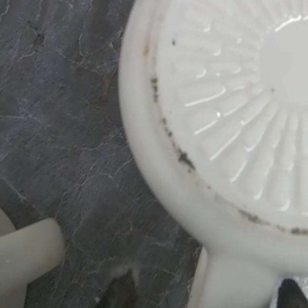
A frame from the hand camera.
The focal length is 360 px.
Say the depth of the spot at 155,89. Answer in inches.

~3.2 inches.

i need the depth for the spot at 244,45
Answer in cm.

~8.0 centimetres.

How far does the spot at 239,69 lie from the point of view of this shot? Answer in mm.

~80 millimetres.

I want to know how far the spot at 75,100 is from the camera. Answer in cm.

~17.6 centimetres.

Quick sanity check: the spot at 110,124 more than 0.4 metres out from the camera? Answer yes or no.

No.

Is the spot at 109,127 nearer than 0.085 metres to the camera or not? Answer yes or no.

No.

